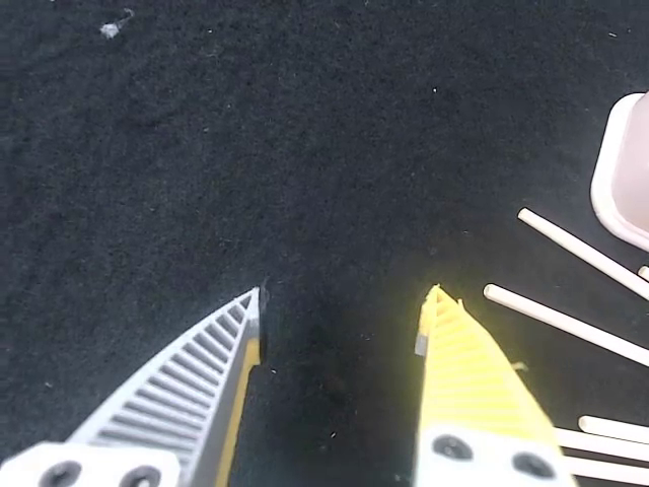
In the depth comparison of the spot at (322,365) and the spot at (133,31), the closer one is the spot at (322,365).
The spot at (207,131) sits 18.0 cm from the camera.
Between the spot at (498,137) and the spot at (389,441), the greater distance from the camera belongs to the spot at (498,137).
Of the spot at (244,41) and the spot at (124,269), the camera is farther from the spot at (244,41).
